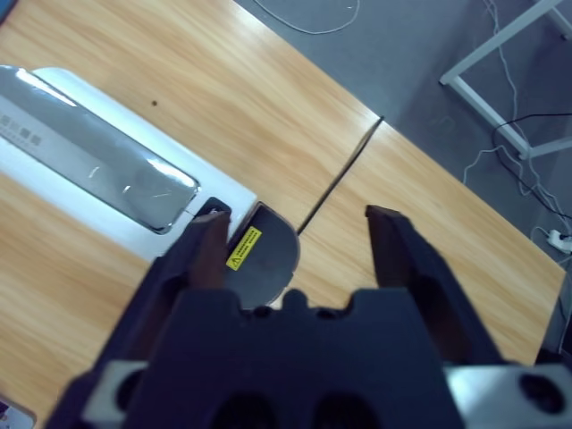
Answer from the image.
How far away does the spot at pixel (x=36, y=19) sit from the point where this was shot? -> approx. 0.379 meters
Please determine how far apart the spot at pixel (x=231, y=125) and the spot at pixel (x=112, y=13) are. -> approx. 0.255 meters
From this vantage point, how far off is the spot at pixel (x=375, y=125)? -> approx. 0.510 meters
